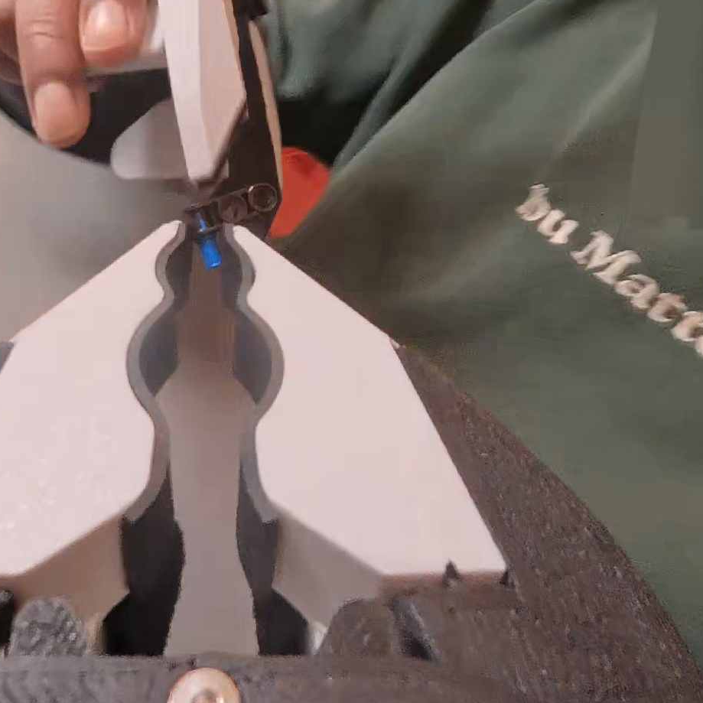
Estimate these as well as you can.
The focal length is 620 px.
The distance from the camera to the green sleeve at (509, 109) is 0.334 m.
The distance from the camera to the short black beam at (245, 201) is 0.167 m.
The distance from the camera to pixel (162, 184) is 0.396 m.
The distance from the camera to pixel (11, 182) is 0.277 m.
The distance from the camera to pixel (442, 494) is 0.079 m.
